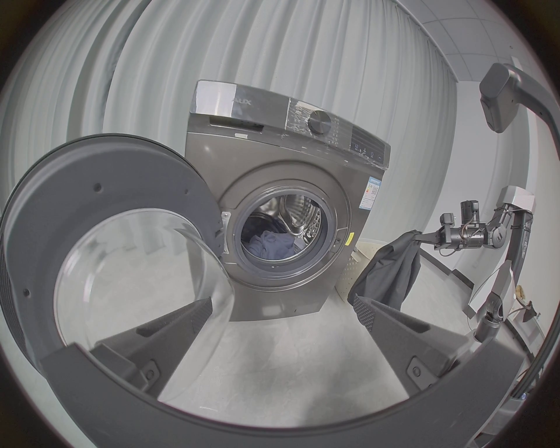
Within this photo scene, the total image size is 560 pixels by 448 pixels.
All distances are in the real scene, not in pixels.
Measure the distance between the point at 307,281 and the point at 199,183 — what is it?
1.712 feet

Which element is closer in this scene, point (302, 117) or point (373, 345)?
point (302, 117)

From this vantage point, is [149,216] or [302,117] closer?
[149,216]

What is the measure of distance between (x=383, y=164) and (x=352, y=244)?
12.25 inches

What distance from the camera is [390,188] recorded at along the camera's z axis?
1.194 meters

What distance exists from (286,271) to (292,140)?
424 mm

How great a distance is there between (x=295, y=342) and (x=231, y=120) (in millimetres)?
828

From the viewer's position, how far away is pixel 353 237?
0.534 metres

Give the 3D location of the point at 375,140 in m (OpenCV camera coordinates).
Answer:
(0.297, -0.255, 0.383)

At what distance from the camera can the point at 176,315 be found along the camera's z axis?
0.211 feet

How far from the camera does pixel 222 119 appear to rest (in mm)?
277

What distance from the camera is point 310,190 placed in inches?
16.31

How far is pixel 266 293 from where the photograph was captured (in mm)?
550

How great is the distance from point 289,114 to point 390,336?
1.296 feet

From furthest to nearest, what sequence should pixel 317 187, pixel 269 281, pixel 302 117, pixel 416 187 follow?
pixel 416 187
pixel 269 281
pixel 317 187
pixel 302 117

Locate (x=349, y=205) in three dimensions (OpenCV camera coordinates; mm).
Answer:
(229, -56, 466)

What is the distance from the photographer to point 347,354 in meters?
0.529

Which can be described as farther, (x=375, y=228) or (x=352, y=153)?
(x=375, y=228)

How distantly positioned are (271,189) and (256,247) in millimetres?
361

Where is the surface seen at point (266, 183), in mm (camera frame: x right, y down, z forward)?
(-32, -101, 378)

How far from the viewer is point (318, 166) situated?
1.245ft

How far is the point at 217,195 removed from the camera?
1.161 ft

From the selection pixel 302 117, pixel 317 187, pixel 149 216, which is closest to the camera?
pixel 149 216
